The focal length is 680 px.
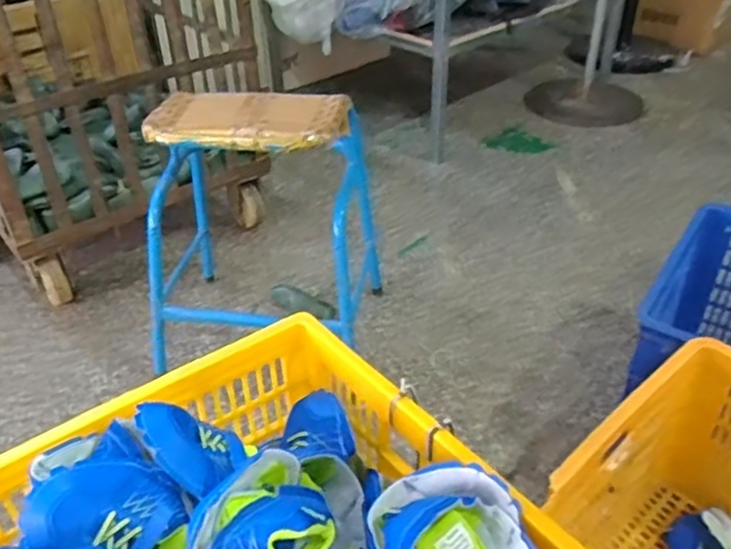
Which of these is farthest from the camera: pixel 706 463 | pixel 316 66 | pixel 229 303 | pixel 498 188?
pixel 316 66

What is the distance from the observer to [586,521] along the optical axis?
0.893 metres

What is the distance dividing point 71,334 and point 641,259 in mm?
1333

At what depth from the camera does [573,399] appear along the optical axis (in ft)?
4.232

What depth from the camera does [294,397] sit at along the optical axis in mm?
884

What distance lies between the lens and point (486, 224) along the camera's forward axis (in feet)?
5.793

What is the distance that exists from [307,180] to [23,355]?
958 millimetres

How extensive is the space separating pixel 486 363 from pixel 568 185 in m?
0.783

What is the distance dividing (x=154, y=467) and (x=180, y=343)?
79.5cm

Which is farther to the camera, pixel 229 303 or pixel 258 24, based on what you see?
pixel 258 24

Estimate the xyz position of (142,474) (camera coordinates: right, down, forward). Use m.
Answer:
(-0.211, 0.189, 0.638)

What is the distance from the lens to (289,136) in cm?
104.3

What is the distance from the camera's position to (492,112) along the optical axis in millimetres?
2356

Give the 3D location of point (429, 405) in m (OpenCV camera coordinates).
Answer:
(0.121, 0.248, 1.280)

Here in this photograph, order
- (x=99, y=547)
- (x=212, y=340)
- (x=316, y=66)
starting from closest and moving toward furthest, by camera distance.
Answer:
(x=99, y=547), (x=212, y=340), (x=316, y=66)

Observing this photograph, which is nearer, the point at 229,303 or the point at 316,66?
the point at 229,303

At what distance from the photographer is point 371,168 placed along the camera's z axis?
2050mm

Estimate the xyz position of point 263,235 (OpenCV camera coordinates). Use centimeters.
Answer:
(-26.8, -10.1, 177.8)

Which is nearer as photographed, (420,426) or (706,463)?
(420,426)

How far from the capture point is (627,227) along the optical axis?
1872mm

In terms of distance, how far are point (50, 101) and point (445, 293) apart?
92.1 cm

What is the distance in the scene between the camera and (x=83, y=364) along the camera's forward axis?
1.357 m

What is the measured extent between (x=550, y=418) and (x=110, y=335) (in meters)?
0.905
